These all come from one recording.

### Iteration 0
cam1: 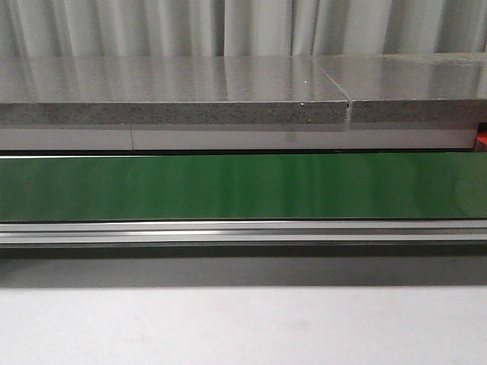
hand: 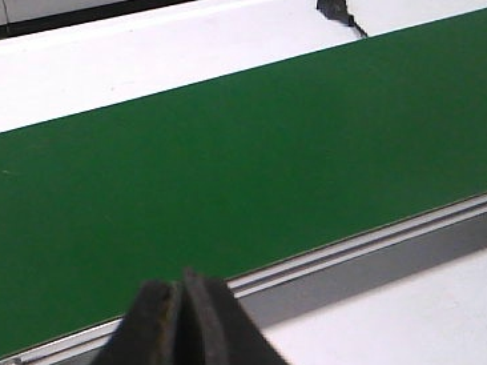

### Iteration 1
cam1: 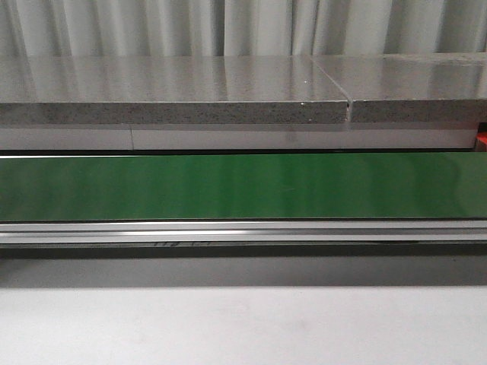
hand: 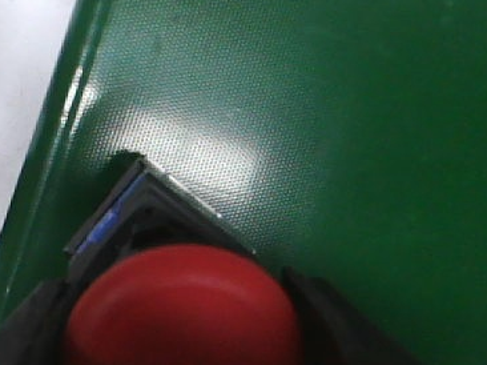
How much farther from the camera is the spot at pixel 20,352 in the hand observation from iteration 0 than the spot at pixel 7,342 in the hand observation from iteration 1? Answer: 21.7cm
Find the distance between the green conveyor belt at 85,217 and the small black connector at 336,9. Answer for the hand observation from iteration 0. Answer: 34.8cm

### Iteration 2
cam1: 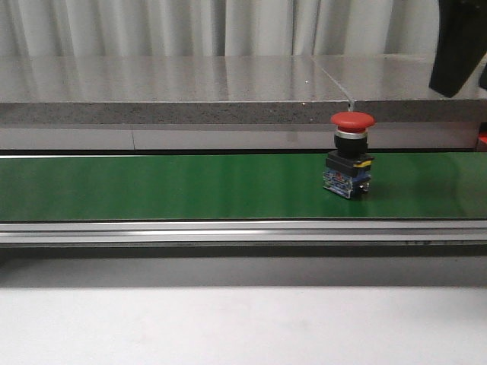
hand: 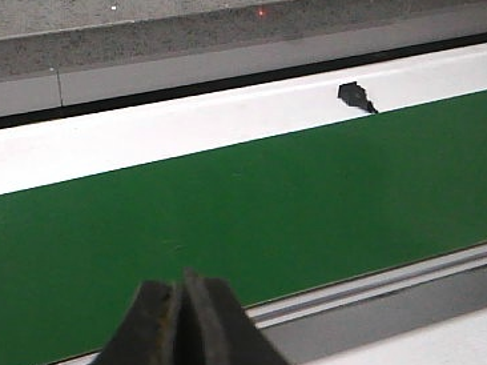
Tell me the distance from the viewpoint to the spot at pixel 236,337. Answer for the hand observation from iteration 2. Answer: 9.5cm
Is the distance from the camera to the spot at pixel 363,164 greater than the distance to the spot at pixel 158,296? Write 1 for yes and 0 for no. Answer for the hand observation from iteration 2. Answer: 1
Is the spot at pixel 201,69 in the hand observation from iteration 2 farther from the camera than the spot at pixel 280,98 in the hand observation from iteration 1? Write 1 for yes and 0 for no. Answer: 1
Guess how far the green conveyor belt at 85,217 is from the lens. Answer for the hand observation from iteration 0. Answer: 36.3cm
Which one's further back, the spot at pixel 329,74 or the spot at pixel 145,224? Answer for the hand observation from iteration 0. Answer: the spot at pixel 329,74
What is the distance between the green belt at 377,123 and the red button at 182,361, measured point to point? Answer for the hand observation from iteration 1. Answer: 11.5cm
